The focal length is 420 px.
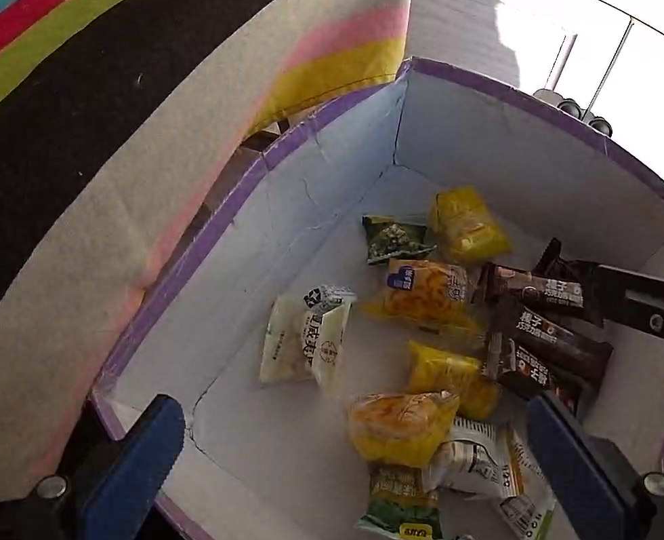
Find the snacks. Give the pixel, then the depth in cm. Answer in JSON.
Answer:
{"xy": [425, 370], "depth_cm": 23.9}

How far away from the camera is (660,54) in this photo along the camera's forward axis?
0.25m

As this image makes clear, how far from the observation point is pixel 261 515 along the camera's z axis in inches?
8.12

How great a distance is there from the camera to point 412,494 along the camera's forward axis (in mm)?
220

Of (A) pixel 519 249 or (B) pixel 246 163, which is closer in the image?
(B) pixel 246 163

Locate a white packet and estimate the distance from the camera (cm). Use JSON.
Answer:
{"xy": [300, 344], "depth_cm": 27.2}

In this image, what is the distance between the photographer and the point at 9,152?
80 mm

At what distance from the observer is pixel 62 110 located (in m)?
0.09

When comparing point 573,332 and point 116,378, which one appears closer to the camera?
point 116,378

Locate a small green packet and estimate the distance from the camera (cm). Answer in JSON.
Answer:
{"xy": [396, 239], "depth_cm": 31.0}

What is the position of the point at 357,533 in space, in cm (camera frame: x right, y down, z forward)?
(1.4, 16.1, 21.9)

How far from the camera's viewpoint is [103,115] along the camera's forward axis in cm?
9.8

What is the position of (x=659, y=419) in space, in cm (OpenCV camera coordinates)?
(17.0, 7.8, 15.8)

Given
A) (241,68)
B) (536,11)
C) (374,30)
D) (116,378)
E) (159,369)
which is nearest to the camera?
(241,68)

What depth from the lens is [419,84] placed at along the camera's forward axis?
28.4cm

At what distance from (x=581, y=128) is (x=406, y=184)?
156mm

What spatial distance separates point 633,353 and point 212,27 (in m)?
0.30

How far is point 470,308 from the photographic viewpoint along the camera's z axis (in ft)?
0.90

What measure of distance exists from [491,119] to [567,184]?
77 mm

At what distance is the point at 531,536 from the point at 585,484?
0.19 meters

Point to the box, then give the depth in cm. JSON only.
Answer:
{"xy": [290, 188], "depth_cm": 25.2}

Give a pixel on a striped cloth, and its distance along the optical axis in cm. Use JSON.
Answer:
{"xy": [40, 58], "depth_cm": 9.0}
